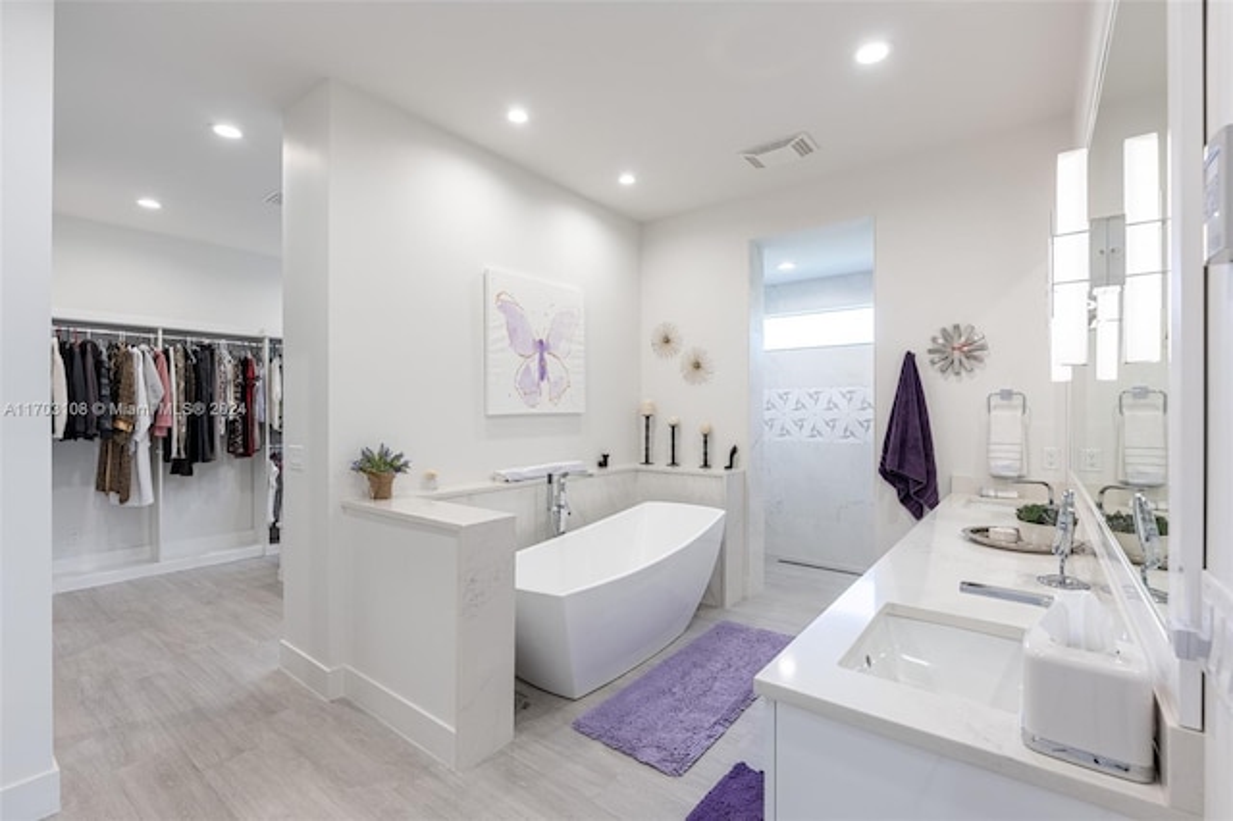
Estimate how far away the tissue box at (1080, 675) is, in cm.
75.7
